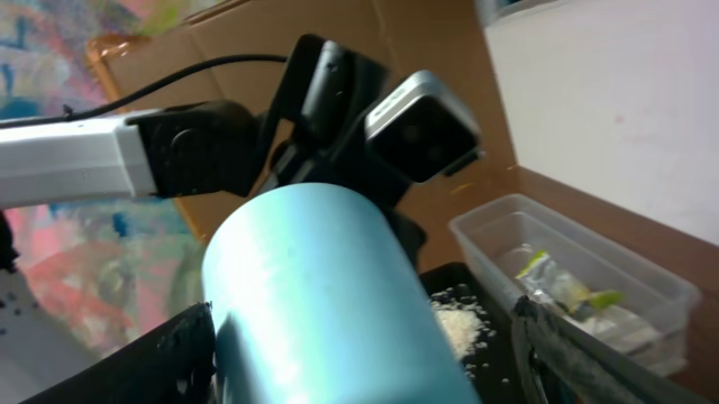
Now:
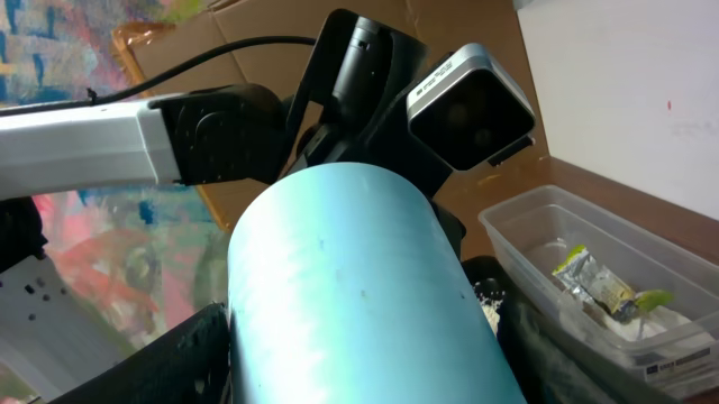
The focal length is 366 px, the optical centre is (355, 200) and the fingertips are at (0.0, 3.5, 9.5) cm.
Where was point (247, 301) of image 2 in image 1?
[227, 303]
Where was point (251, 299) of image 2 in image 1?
[229, 301]
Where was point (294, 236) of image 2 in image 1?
[269, 246]
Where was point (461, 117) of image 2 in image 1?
[414, 136]
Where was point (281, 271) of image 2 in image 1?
[257, 275]
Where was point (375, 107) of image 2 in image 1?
[341, 124]
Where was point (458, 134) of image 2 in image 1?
[413, 150]
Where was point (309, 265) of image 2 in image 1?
[281, 271]
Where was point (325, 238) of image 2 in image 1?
[294, 248]
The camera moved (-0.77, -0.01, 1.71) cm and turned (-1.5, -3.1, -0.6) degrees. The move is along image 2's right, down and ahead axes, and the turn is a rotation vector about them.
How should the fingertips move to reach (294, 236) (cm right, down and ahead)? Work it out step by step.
Match in image 1: (269, 246)
Lens distortion: small
With the camera's turn undone = (269, 246) rotated by (1.5, 3.1, 0.6) degrees = (289, 235)
Parallax in x = 289 - 294 = -5 px, too small to triangulate
Depth by eye ≈ 8.9 cm
Right of the camera = (x - centre x) × depth / focal length = (294 - 355) × 8.9 / 366 = -1.5 cm
Down from the camera = (y - centre y) × depth / focal length = (236 - 200) × 8.9 / 366 = 0.9 cm
From the fingertips = (right, down, depth) - fingertips = (-1.5, 0.9, 8.9) - (0.0, 3.5, 9.5) = (-1.5, -2.6, -0.6) cm
If I closed now, would that point be between the fingertips? no
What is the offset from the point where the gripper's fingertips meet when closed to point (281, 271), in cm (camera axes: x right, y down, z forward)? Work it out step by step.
Match in image 1: (257, 275)
Lens distortion: small
With the camera's turn undone = (257, 275) rotated by (1.5, 3.1, 0.6) degrees = (278, 263)
Parallax in y = 263 - 271 = -8 px, too small to triangulate
Depth by eye ≈ 8.2 cm
Right of the camera = (x - centre x) × depth / focal length = (281 - 355) × 8.2 / 366 = -1.7 cm
Down from the camera = (y - centre y) × depth / focal length = (271 - 200) × 8.2 / 366 = 1.6 cm
From the fingertips = (right, down, depth) - fingertips = (-1.7, 1.6, 8.2) - (0.0, 3.5, 9.5) = (-1.7, -1.9, -1.3) cm
If I closed now, would that point be between the fingertips? no
